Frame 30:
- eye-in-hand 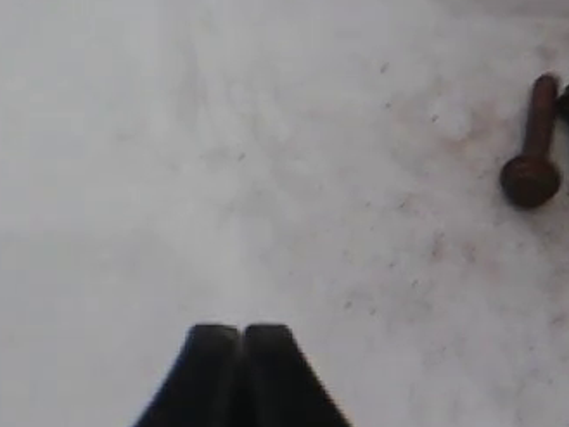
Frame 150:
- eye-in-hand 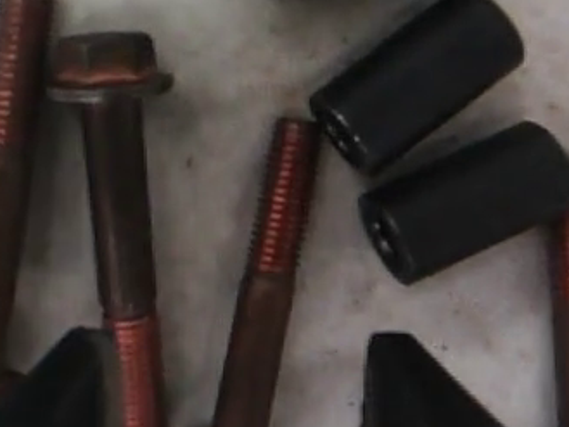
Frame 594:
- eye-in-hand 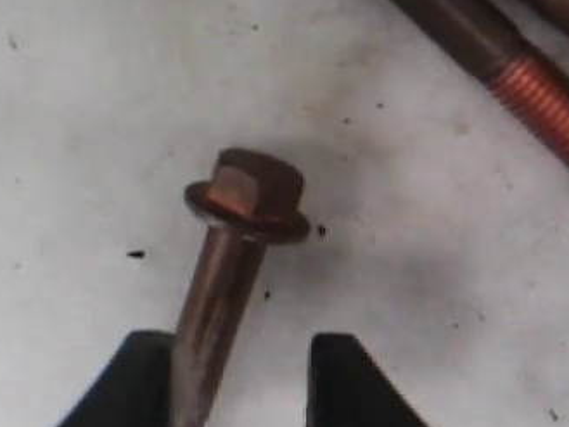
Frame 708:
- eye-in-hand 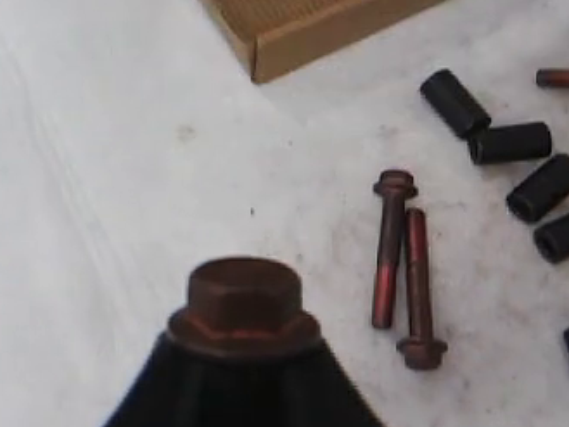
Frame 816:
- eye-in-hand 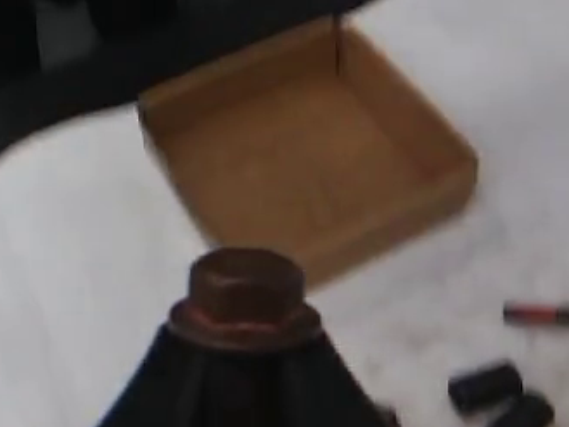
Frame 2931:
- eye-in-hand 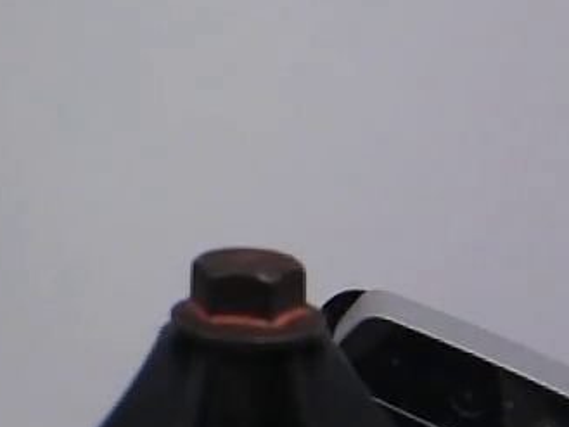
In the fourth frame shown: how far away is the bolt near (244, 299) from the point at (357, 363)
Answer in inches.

approx. 10.6 inches

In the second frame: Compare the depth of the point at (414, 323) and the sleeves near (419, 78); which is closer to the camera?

the sleeves near (419, 78)

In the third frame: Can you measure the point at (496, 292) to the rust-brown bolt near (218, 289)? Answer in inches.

approx. 1.7 inches

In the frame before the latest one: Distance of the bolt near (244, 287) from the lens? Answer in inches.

approx. 4.3 inches

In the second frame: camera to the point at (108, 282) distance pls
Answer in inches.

approx. 5.2 inches

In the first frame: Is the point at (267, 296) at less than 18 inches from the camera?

yes

